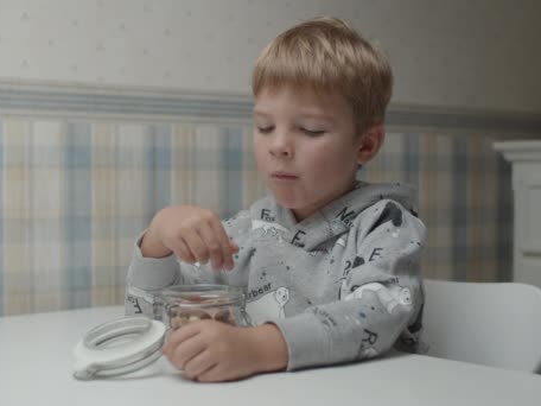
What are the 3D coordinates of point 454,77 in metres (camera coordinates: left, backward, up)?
(-0.49, -2.00, 0.33)

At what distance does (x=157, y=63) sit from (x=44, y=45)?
0.22m

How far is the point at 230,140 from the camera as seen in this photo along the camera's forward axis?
163cm

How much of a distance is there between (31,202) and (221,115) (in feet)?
1.42

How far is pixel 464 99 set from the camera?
202 cm

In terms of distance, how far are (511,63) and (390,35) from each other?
45cm

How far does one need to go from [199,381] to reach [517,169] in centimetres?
137

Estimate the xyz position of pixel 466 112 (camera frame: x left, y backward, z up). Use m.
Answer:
(-0.52, -2.02, 0.24)

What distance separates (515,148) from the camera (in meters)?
1.83

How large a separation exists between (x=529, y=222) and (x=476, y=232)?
0.23 m

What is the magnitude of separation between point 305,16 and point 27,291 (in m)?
0.85

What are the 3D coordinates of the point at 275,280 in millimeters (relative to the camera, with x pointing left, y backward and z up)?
(-7, -1014, -103)

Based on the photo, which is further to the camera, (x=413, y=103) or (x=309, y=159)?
(x=413, y=103)

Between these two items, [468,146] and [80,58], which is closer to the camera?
[80,58]

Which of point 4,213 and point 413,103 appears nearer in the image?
point 4,213

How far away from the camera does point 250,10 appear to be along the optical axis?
5.44 feet

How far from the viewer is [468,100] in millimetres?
2029

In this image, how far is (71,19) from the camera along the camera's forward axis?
1.44m

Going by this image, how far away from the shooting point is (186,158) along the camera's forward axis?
1.58 m

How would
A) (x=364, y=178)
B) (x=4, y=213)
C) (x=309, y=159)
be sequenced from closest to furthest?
(x=309, y=159) → (x=4, y=213) → (x=364, y=178)

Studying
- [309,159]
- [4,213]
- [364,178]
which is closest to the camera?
[309,159]

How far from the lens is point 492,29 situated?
2.07 metres

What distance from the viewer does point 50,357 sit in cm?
82
